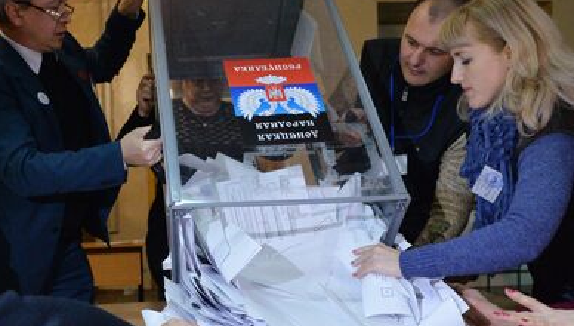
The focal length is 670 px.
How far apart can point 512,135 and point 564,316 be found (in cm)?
32

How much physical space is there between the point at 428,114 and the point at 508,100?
47 centimetres

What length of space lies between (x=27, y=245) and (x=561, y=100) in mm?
1084

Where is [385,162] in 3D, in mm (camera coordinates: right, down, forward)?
(145, -1, 1020)

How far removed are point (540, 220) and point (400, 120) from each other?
0.65m

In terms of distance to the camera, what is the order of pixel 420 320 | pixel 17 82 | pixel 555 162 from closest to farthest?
pixel 420 320
pixel 555 162
pixel 17 82

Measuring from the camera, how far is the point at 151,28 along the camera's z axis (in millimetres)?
1261

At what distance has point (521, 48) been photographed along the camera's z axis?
48.0 inches

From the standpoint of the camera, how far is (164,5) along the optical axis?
1289 mm

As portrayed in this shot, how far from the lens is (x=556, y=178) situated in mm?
1064

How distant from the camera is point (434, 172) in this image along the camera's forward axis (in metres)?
1.58

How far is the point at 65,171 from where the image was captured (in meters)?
1.22

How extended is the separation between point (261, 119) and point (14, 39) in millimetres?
820

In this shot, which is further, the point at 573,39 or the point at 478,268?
the point at 573,39

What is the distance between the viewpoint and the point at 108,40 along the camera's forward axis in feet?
6.20

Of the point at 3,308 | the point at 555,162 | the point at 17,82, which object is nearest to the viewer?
the point at 3,308

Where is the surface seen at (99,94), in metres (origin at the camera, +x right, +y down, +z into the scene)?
(-1.57, -0.58, 5.53)

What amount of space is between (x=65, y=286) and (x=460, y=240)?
91 cm

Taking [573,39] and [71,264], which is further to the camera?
[573,39]

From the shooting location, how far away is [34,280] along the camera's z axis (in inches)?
56.5

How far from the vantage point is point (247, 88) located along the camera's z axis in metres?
1.08

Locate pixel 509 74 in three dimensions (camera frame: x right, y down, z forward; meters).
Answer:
(0.39, -0.15, 1.22)

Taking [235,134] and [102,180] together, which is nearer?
[235,134]
